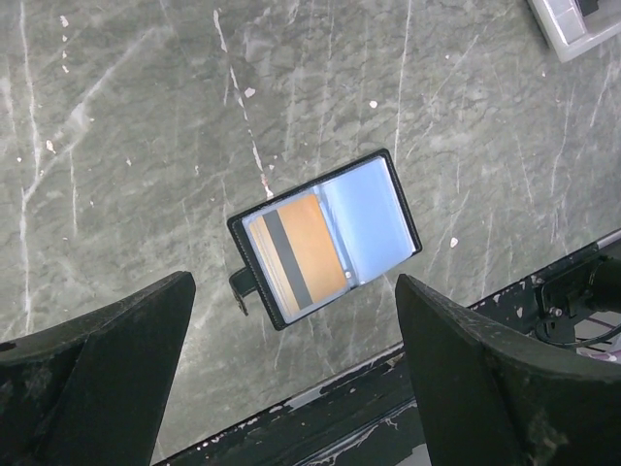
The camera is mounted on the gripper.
Input: what depth is the point at x=23, y=304 at
A) 17.1 cm
B) 25.4 cm
Output: B) 25.4 cm
Input: Let me check the distance from the point at x=460, y=101 to the point at x=22, y=410.
A) 12.0 cm
B) 40.4 cm
C) 6.5 cm
D) 22.0 cm
Output: B) 40.4 cm
Input: How far does the camera sit from the point at x=494, y=407?
A) 2.3 cm
B) 4.0 cm
C) 1.3 cm
D) 7.1 cm
Output: D) 7.1 cm
Input: Given the point at x=22, y=410 and the point at x=460, y=101, return the one farther from the camera.
A) the point at x=460, y=101
B) the point at x=22, y=410
Output: A) the point at x=460, y=101
Input: The point at x=240, y=155 to the point at x=23, y=304, how far?
A) 12.2 cm
B) 40.8 cm
C) 27.3 cm
D) 18.2 cm
Output: D) 18.2 cm
Input: What's the distance to the point at x=240, y=155 from the camera position?
A) 30.0 cm
B) 46.0 cm
Output: A) 30.0 cm
